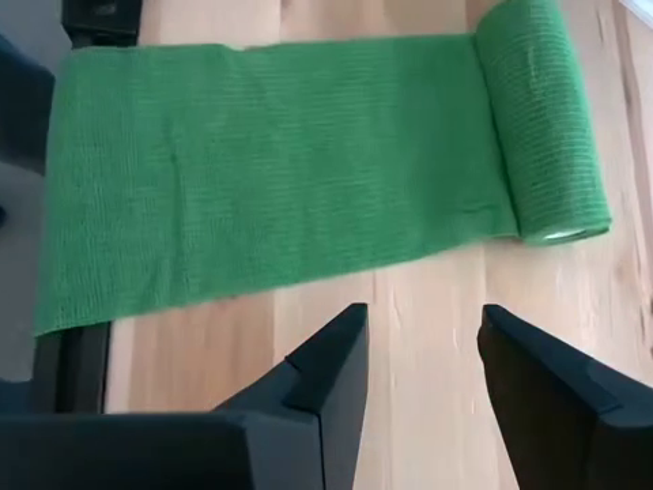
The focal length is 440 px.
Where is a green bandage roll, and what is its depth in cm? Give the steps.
Pixel: (276, 165)
Endpoints: (48, 194), (584, 100)
Span in pixels = √((584 − 48)² + (194 − 100)²) = 544 px
Actual span ≈ 20.0 cm
Distance = focal length × actual span ÷ span in pixels = 440 × 20.0 ÷ 544 = 16.2 cm
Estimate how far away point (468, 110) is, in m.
0.190
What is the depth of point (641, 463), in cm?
5.0
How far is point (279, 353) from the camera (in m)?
0.157
